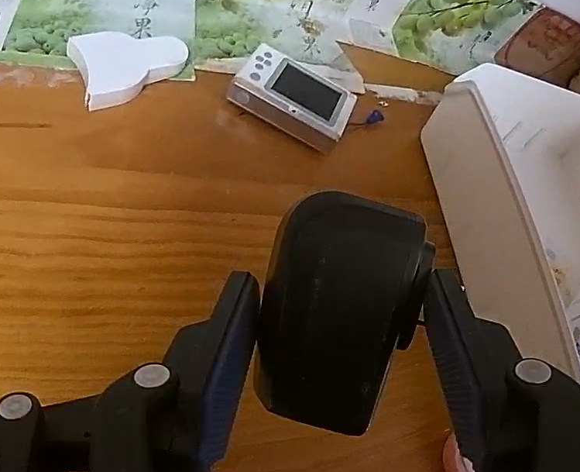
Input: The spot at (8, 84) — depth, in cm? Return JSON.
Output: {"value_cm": 28}
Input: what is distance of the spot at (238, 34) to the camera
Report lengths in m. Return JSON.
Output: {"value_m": 0.38}
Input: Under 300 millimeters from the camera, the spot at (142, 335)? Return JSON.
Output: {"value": true}
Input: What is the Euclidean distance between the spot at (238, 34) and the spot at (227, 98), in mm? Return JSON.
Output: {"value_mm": 84}
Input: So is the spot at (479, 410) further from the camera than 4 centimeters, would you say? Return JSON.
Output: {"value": true}
